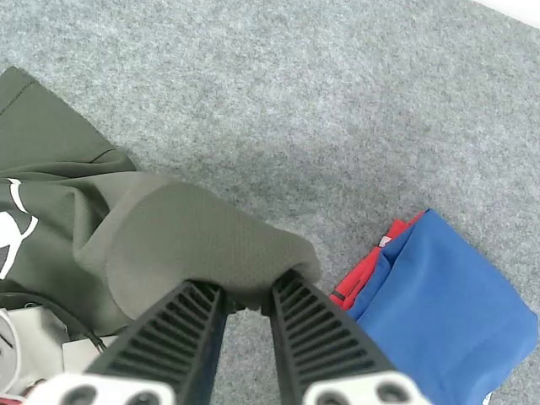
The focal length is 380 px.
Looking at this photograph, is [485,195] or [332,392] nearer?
[332,392]

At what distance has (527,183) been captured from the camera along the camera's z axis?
0.38 metres

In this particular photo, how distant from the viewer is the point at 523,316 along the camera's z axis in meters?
0.30

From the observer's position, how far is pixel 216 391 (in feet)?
0.96

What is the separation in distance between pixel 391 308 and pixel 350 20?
25.9cm

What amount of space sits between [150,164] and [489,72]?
33.7cm

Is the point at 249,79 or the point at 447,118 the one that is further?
the point at 447,118

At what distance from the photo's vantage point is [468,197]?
35.9 cm

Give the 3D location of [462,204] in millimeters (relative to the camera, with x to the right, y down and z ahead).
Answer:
(173, 2, 357)

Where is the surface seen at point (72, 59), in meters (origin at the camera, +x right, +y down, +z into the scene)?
(-0.161, -0.113, 0.300)

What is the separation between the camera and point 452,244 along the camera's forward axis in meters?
0.29

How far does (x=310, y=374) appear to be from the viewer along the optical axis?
3.29 inches

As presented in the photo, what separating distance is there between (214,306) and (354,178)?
25.2 centimetres

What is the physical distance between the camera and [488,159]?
369 mm

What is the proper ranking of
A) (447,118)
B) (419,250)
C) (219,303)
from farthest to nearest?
(447,118)
(419,250)
(219,303)

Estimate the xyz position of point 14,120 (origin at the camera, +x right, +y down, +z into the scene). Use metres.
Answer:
(-0.198, -0.062, 0.285)

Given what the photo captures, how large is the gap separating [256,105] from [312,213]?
0.10 metres

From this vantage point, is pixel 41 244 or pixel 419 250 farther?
pixel 419 250

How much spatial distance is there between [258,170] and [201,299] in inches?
8.59

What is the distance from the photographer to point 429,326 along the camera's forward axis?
0.29m

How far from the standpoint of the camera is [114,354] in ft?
0.27

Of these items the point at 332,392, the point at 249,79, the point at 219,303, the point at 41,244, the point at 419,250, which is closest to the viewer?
the point at 332,392

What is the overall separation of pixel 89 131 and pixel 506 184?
1.235ft
